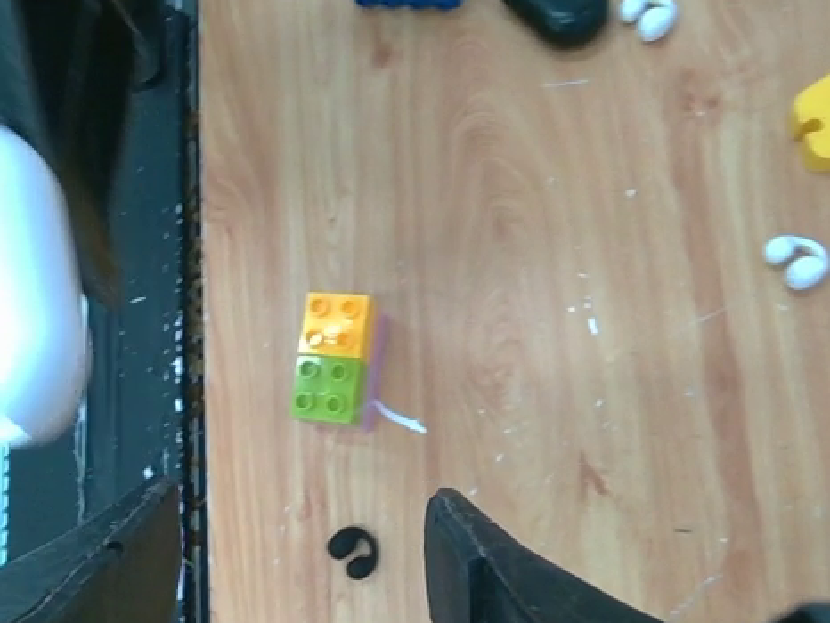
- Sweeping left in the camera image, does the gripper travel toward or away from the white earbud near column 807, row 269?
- Away from
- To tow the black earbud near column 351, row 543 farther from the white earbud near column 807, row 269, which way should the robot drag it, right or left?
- Left
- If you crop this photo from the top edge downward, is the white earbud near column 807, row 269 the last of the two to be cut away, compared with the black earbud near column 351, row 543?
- No
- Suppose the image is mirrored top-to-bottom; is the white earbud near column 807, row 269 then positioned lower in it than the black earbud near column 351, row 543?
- Yes
